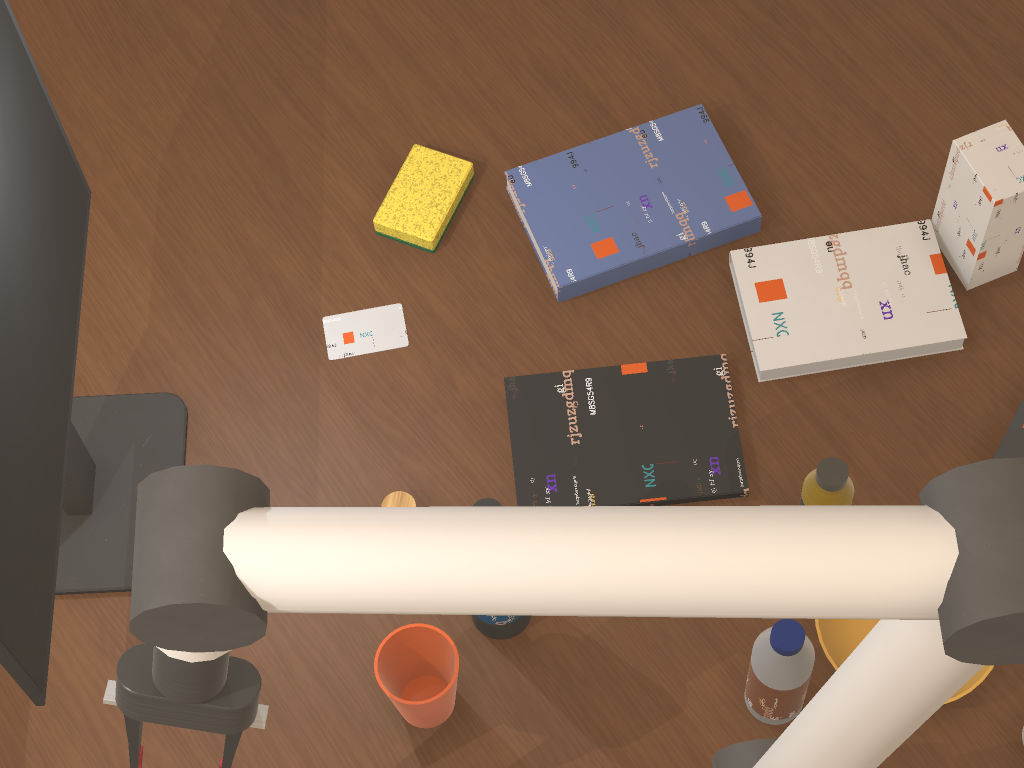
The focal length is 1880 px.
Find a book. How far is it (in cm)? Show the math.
Pixel: (626, 435)
Opposite edges: (511, 449), (737, 425)
Apparent size = √((737 - 511)² + (449 - 425)²) = 227 px
True size ≈ 23.1 cm
Depth = focal length · true size / apparent size = 1880 · 23.1 / 227 = 191.3 cm
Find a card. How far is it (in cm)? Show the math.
Pixel: (365, 331)
Opposite edges: (326, 338), (404, 324)
Apparent size = √((404 - 326)² + (338 - 324)²) = 79 px
True size ≈ 8.5 cm
Depth = focal length · true size / apparent size = 1880 · 8.5 / 79 = 202.3 cm
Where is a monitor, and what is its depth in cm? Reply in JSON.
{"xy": [45, 388], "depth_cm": 172.2}
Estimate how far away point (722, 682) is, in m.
1.800
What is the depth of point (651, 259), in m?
2.002
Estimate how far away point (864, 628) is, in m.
1.814
